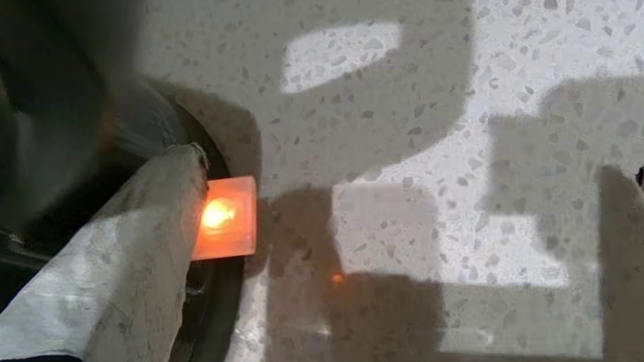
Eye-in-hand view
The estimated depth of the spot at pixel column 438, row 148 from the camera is 16.1 cm.
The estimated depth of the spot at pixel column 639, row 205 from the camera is 13.6 cm.
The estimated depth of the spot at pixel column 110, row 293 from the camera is 8.6 cm.
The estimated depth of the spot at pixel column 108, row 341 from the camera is 8.1 cm.
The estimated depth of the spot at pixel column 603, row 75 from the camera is 14.8 cm.
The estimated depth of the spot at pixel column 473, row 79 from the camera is 16.2 cm.
